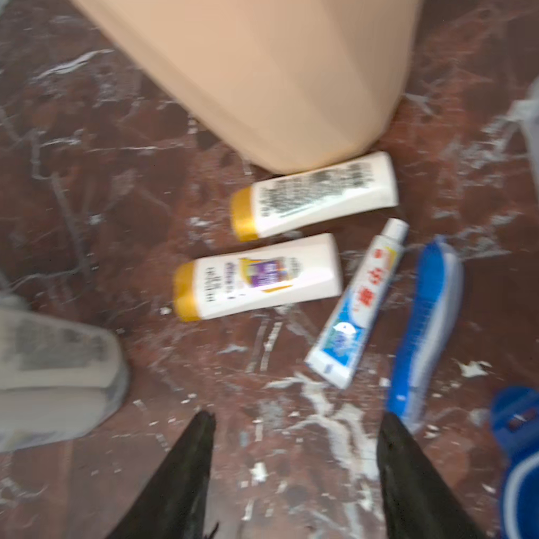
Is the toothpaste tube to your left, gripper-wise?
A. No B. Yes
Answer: A
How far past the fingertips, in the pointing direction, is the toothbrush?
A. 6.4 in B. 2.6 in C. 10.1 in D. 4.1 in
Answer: D
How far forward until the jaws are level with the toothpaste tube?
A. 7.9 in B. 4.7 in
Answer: B
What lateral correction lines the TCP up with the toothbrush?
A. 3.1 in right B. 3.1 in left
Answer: A
